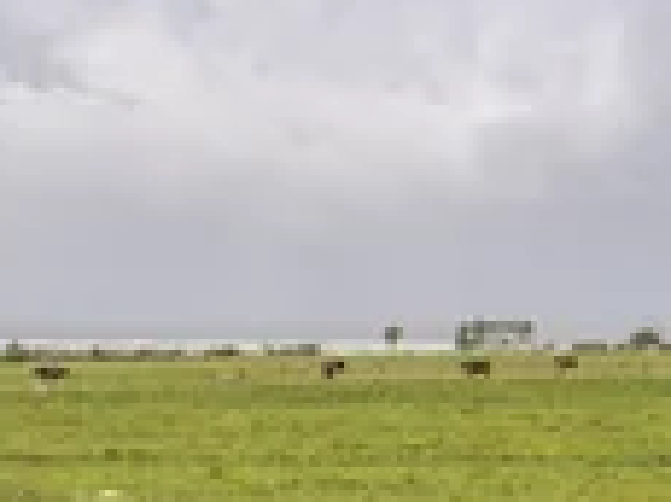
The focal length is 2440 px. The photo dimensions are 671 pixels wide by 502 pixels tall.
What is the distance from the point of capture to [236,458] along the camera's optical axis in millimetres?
67084

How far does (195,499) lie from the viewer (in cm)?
5230

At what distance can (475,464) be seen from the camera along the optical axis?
208 feet

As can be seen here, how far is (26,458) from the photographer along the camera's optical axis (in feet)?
227

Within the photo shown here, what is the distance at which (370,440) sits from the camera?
75778 millimetres

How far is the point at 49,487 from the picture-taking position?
5632cm

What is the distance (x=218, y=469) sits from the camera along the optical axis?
201 ft

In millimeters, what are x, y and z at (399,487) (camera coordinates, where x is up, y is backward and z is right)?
(-5275, -54479, 1451)

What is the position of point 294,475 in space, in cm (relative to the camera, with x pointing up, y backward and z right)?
(-538, -5865, -95)

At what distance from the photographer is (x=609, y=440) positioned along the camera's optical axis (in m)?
74.9

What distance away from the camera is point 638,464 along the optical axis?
63.6 m

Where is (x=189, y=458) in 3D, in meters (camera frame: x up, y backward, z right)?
(-5.70, -67.64, -3.96)
